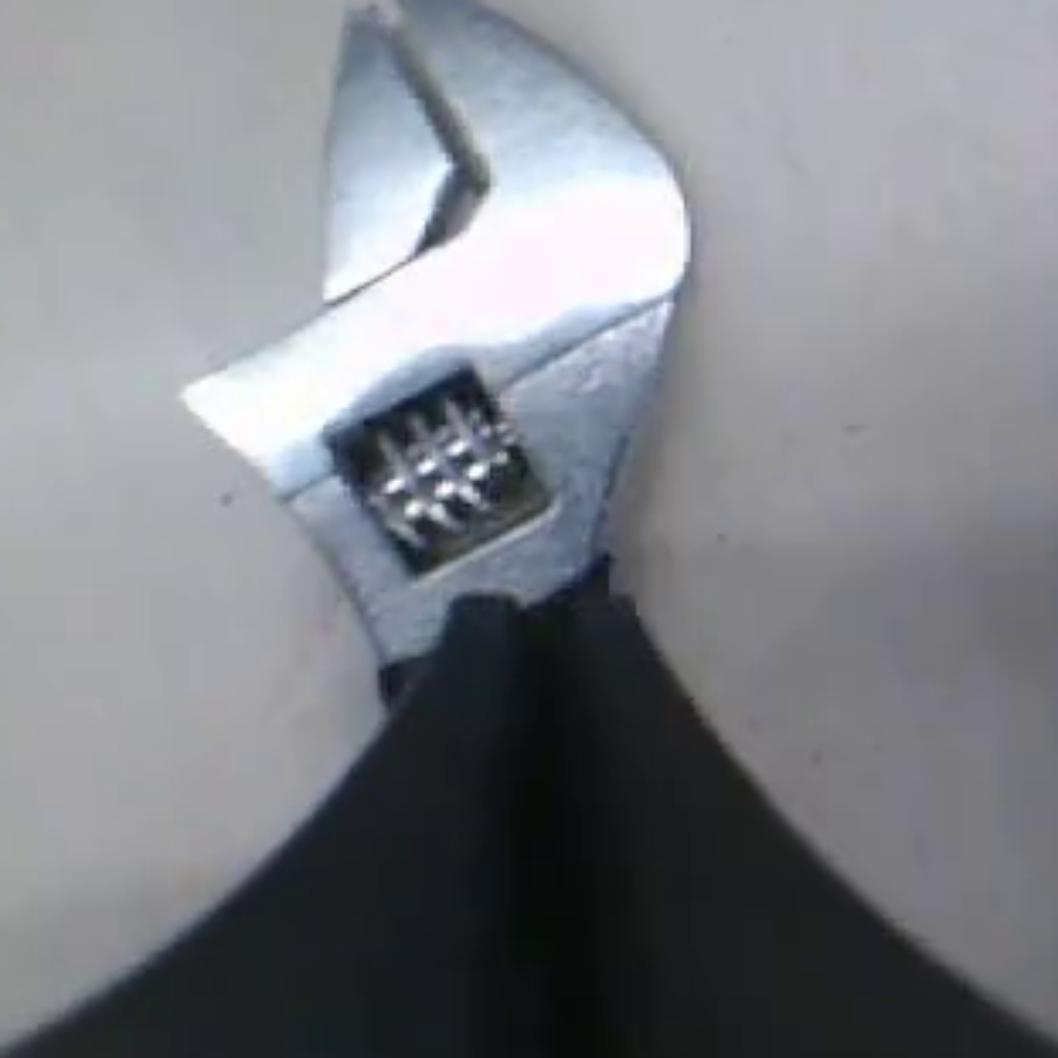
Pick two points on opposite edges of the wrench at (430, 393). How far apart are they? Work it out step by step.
Physical span ≈ 5.3 cm
Edge pixels: (346, 587), (573, 66)
Span in pixels = √((573 - 346)² + (587 - 66)²) = 568 px
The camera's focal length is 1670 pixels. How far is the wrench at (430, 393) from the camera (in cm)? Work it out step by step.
Depth = focal length · physical span / span in pixels = 1670 · 5.3 / 568 = 15.6 cm
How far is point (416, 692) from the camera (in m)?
0.099
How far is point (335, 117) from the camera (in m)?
0.162
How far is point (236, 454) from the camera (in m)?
0.168
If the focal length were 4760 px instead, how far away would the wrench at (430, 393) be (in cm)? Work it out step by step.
Depth = focal length · physical span / span in pixels = 4760 · 5.3 / 568 = 44.4 cm
